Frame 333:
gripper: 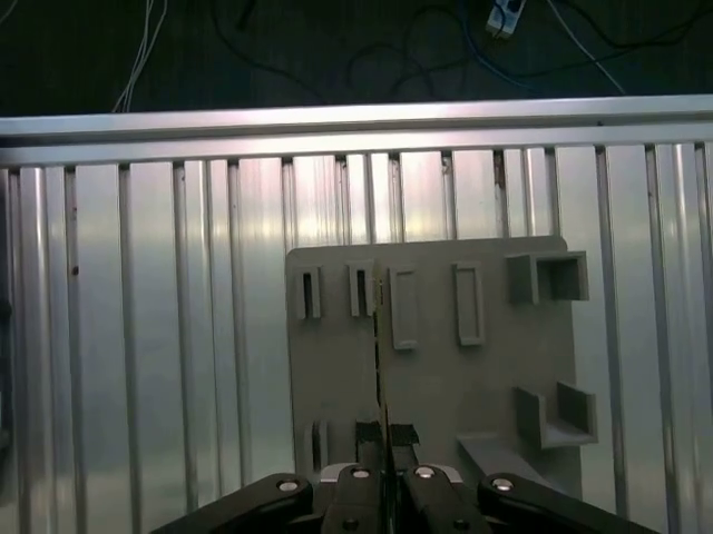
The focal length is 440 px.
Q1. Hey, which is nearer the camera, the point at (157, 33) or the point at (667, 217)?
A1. the point at (667, 217)

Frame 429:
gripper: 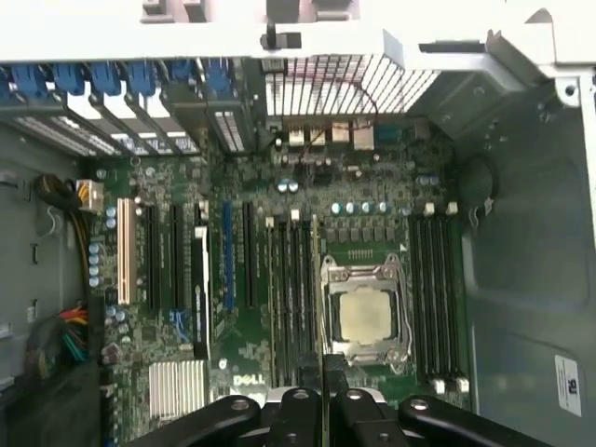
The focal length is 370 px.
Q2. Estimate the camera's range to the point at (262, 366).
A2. 12.2 inches

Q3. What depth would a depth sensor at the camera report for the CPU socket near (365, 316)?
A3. 12.2 inches

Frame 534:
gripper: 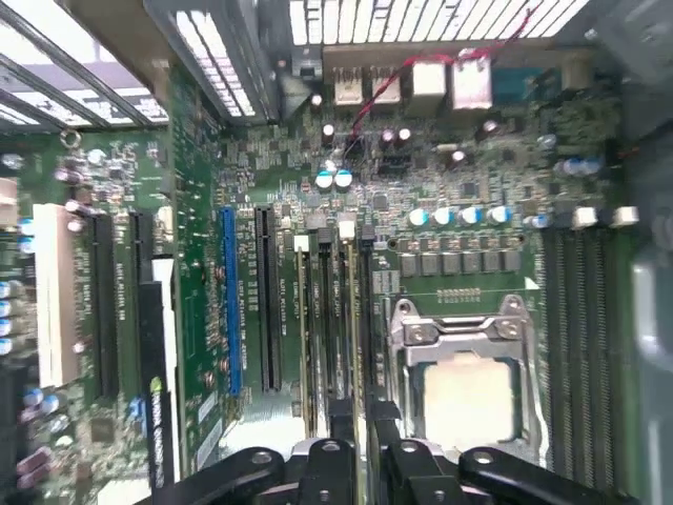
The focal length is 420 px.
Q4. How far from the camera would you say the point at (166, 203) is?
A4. 8.2 inches

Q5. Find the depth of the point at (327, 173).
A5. 7.9 inches

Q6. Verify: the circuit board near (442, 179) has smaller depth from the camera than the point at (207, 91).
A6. no

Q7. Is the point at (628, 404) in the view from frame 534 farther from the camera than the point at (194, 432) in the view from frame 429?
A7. yes

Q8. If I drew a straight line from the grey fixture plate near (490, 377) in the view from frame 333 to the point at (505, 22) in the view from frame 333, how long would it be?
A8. 46.1 inches

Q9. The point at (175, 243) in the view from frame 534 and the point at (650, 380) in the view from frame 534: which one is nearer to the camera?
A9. the point at (175, 243) in the view from frame 534

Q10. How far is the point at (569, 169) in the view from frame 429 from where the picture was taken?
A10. 8.1 inches

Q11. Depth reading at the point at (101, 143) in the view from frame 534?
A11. 8.2 inches

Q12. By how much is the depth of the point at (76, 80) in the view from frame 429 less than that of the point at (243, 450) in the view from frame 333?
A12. 4.8 inches

